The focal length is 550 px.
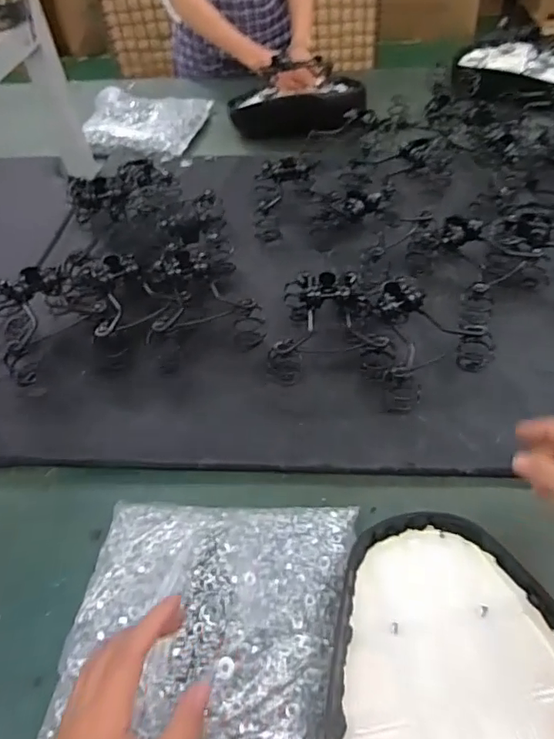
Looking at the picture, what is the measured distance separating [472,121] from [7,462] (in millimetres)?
918

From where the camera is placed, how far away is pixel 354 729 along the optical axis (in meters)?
0.419

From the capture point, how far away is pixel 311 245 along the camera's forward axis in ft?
2.825

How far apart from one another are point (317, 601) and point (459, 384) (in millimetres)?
311

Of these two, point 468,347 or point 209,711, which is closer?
point 209,711

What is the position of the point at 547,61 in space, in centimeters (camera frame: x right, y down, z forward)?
(57.0, -65.0, 109.9)

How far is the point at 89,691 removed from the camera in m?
0.344

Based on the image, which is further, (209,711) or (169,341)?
(169,341)

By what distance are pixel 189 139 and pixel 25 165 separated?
317mm

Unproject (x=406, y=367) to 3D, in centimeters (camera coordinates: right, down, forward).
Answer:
(14.7, -0.4, 61.6)

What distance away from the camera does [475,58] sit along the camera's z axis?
1.176 m

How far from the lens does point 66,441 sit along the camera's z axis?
684 mm

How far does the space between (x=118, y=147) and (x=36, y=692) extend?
90.9 centimetres

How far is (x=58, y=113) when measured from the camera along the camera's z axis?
95.4cm

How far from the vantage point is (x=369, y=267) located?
30.35 inches

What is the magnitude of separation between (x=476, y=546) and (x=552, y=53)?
1.119 m

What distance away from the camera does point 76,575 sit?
57.4cm

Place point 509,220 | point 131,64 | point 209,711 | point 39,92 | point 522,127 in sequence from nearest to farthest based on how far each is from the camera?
point 209,711
point 509,220
point 39,92
point 522,127
point 131,64

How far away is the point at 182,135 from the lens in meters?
1.113

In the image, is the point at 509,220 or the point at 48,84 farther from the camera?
the point at 48,84

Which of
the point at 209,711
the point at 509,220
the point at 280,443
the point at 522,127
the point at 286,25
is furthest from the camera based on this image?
the point at 286,25

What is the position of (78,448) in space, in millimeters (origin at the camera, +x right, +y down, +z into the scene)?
(-236, 92, 682)

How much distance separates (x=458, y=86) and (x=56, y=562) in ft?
3.766
